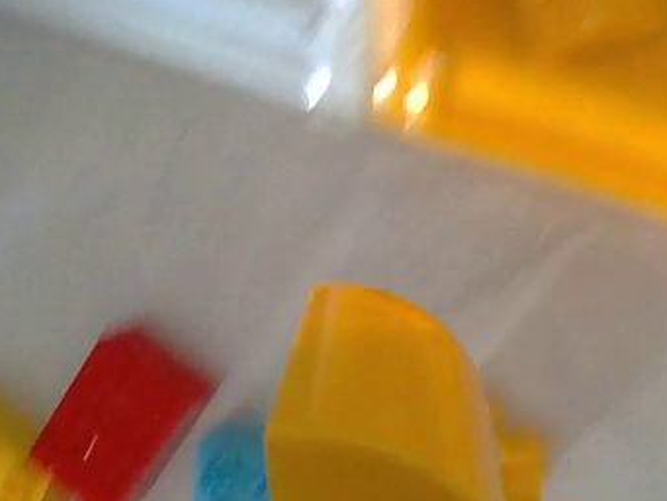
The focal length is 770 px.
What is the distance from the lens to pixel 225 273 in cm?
22.8

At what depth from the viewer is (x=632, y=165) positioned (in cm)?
15.6

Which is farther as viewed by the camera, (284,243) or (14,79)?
(14,79)

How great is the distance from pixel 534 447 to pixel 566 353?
2.6 centimetres

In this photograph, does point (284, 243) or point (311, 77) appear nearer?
point (311, 77)

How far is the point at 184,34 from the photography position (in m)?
0.19

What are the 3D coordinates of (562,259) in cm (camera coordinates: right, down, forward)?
(6.1, 0.2, 19.8)

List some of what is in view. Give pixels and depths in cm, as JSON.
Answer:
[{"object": "yellow bin", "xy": [664, 136], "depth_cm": 14.8}]

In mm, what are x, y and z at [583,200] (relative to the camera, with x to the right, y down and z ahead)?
(65, -13, 195)

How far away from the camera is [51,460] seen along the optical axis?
228mm

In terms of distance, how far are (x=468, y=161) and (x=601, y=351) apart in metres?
0.06

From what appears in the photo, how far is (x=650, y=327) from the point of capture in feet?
0.63

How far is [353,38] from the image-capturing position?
6.37 inches

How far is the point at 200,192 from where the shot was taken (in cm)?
22.8

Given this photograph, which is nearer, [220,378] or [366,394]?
[366,394]

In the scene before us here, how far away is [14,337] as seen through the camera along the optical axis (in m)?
0.25

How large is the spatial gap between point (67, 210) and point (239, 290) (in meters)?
0.06

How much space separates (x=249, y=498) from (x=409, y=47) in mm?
127
